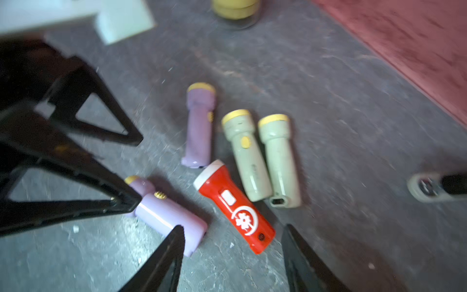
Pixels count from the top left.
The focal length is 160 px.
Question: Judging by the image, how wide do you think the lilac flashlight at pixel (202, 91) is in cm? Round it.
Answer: 4 cm

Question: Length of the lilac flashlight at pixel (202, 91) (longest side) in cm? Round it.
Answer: 12 cm

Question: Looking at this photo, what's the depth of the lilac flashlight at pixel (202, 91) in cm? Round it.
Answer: 25 cm

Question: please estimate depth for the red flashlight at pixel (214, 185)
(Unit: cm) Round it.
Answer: 20 cm

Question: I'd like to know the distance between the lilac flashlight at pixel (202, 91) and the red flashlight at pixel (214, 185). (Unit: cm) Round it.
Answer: 13 cm

